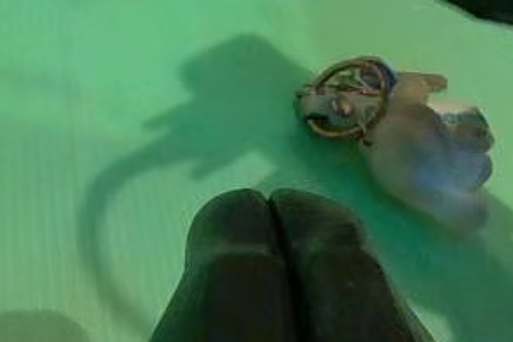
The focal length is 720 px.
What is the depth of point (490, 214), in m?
0.246
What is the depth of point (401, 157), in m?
0.213
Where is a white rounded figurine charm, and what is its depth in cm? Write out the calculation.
Pixel: (425, 148)
Edges: (333, 67), (481, 187)
Size in pixels = sqrt((481 - 333)^2 + (187 - 67)^2) = 191 px
Physical size: about 6.0 cm
Depth = focal length * physical size / size in pixels = 720 * 6.0 / 191 = 22.6 cm
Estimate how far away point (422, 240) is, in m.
0.222
